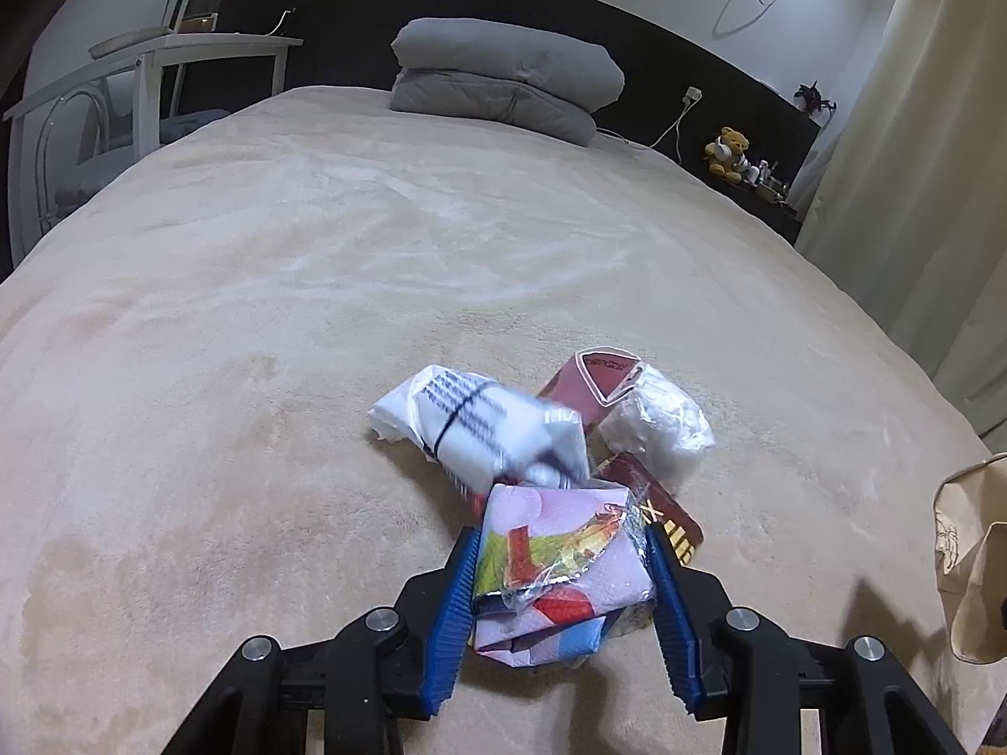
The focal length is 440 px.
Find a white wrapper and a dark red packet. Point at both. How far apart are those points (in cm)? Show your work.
White wrapper: pixel (501, 432), depth: about 12.5 cm
Dark red packet: pixel (624, 467), depth: about 18.0 cm
Gap in the image plane: about 4.5 cm
Depth gap = 18.0 - 12.5 = 5.5 cm
Straight-line distance = sqrt(gap in the image plane^2 + depth gap^2) = sqrt(4.5^2 + 5.5^2) = 7.1 cm
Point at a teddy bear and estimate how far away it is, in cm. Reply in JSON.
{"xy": [726, 160], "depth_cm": 158.2}
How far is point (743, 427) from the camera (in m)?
0.26
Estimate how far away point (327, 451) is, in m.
0.15
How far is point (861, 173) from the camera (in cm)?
130.5
